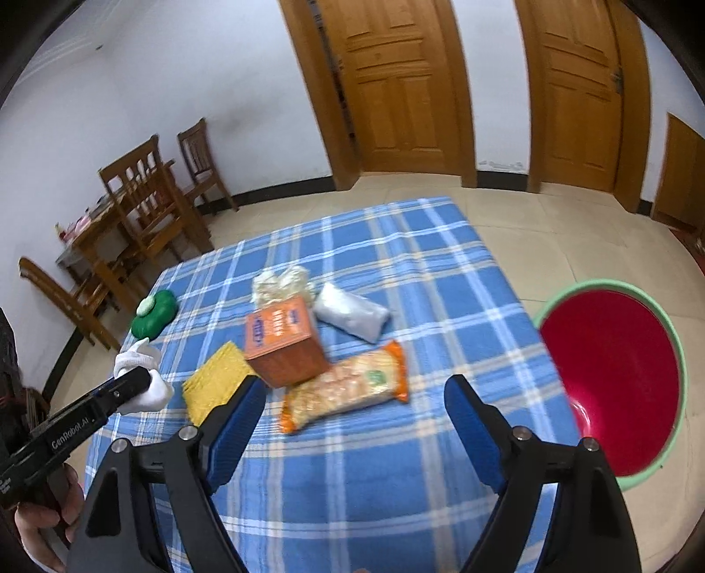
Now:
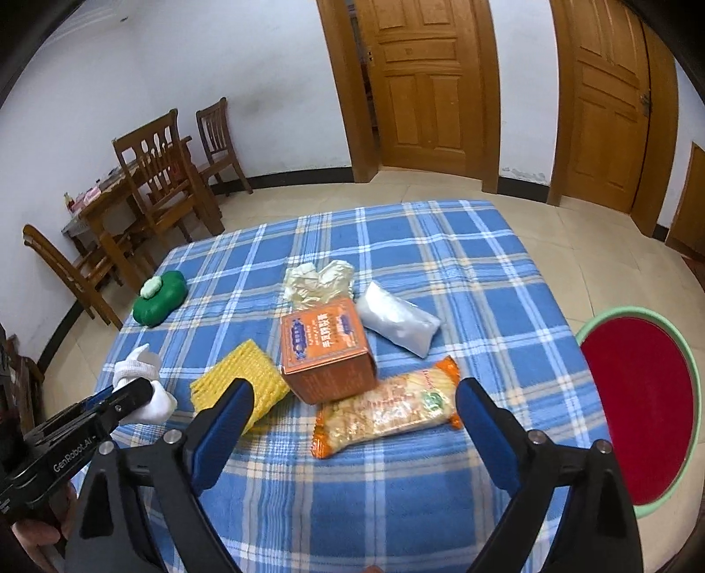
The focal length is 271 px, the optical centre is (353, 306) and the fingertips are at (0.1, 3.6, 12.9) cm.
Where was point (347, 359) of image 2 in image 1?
[293, 343]
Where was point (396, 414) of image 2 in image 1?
[345, 391]
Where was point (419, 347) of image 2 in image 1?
[368, 334]
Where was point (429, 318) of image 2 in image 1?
[376, 307]
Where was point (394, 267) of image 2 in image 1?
[352, 268]
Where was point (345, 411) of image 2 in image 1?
[305, 392]
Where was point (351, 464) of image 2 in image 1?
[314, 438]
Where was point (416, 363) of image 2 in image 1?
[368, 348]
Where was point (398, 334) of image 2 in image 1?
[349, 324]
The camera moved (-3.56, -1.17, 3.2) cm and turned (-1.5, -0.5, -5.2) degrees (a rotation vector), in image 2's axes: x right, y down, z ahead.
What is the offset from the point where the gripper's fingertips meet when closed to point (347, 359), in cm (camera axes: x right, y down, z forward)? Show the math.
Same point in image 1: (293, 343)
Lens distortion: small
With the camera's turn undone = (293, 343) rotated by (1.5, 0.5, 5.2) degrees = (293, 330)
Parallax in x = 293 - 347 = -54 px
Pixels from centre = 293 - 353 = -60 px
Depth = (focal length × move right - pixels from centre × move ahead) / parallax = (271 × (-3.56) - (-60) × 3.2) / (-54) = (-964.76 - (-192)) / (-54) = -772.76 / (-54) = 14.3 cm
Right of the camera = (x - centre x) × depth / focal length = (347 - 353) × 14.3 / 271 = -0.3 cm
Down from the camera = (y - centre y) × depth / focal length = (359 - 306) × 14.3 / 271 = 2.8 cm
From the fingertips = (right, down, depth) - fingertips = (-0.3, 2.8, 14.3) - (0.1, 3.6, 12.9) = (-0.4, -0.8, 1.4) cm
If I closed now, would that point be between the fingertips? no
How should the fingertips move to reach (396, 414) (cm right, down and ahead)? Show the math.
Same point in image 1: (345, 391)
Lens distortion: small
With the camera's turn undone = (345, 391) rotated by (1.5, 0.5, 5.2) degrees = (340, 382)
Parallax in x = 340 - 396 = -56 px
Pixels from centre = 340 - 353 = -13 px
Depth = (focal length × move right - pixels from centre × move ahead) / parallax = (271 × (-3.56) - (-13) × 3.2) / (-56) = (-964.76 - (-41.6)) / (-56) = -923.16 / (-56) = 16.5 cm
Right of the camera ≈ 2.8 cm
Down from the camera ≈ 7.0 cm
From the fingertips = (right, down, depth) - fingertips = (2.8, 7.0, 16.5) - (0.1, 3.6, 12.9) = (2.7, 3.4, 3.6) cm
If I closed now, would that point be between the fingertips? no
